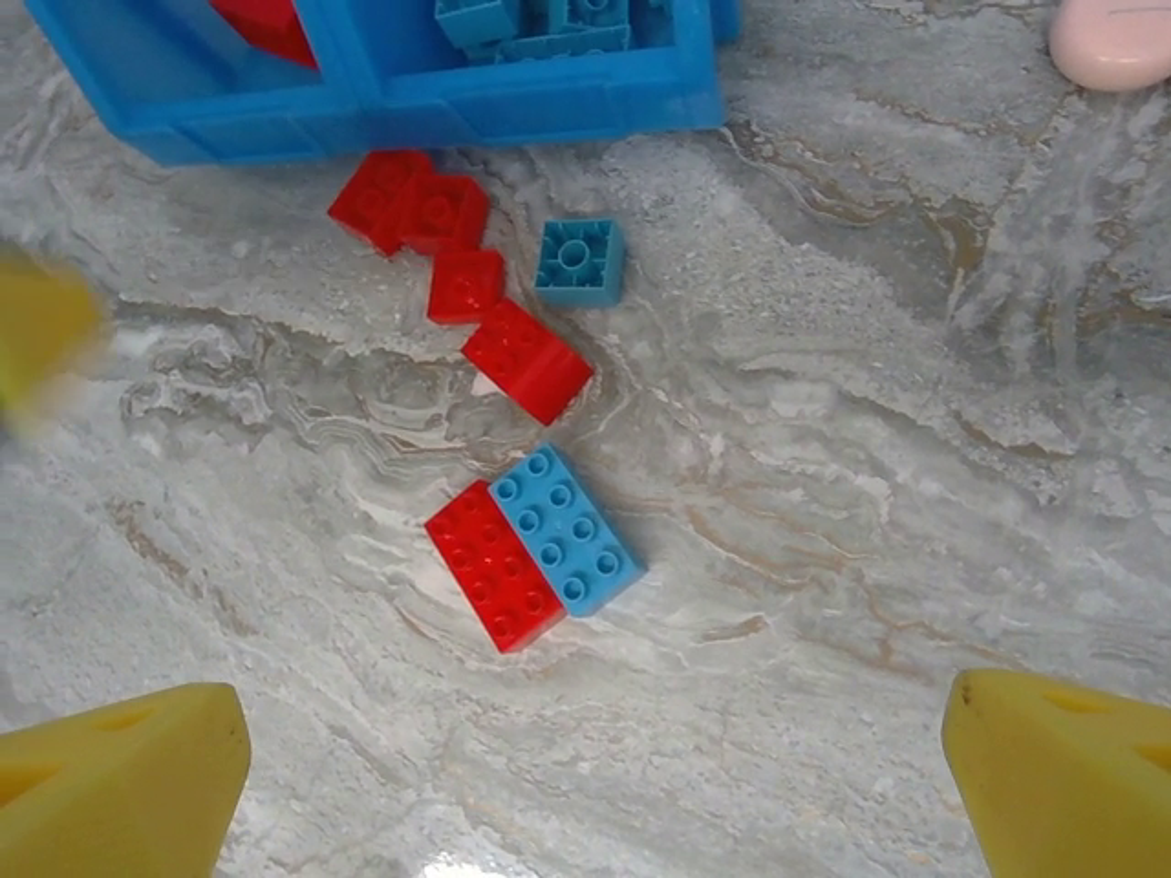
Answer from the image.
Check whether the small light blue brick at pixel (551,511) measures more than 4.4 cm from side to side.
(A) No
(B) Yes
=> (A) No
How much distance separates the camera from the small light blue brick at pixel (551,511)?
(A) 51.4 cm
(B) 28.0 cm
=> (B) 28.0 cm
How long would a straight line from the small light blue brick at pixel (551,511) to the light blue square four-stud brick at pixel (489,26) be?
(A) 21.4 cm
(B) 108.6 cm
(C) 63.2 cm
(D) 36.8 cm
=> (A) 21.4 cm
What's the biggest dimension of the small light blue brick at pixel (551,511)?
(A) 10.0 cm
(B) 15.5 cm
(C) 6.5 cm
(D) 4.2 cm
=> (C) 6.5 cm
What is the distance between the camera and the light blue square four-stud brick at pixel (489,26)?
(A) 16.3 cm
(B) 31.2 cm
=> (B) 31.2 cm
